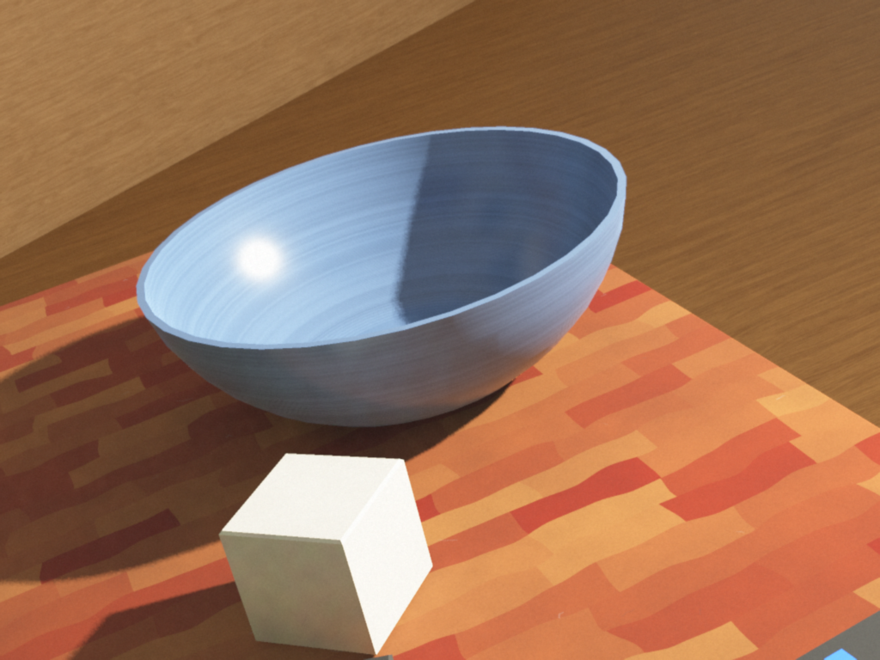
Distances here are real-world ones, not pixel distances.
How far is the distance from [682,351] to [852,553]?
134mm

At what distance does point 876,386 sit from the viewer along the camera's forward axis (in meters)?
2.17

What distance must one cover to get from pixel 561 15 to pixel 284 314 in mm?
3867

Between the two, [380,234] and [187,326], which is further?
[380,234]

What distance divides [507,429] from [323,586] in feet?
0.39

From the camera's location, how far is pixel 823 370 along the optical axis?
2246mm

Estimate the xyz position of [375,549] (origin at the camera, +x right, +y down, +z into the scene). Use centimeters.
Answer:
(-1.8, 6.2, 40.8)

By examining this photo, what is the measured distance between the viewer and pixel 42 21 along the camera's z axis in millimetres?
3510

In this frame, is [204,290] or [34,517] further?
[204,290]

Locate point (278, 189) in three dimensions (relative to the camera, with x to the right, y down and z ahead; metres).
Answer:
(-0.067, -0.058, 0.603)

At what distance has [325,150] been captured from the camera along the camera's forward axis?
3693 mm

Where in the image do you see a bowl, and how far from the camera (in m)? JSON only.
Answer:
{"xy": [390, 271], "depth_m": 0.606}

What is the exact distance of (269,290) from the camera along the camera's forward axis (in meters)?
0.59

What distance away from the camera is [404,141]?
60.9 centimetres

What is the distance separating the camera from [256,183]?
0.60m

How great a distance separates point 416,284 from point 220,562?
0.17 m

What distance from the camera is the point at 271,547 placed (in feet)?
1.32

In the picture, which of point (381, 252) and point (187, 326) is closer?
point (187, 326)
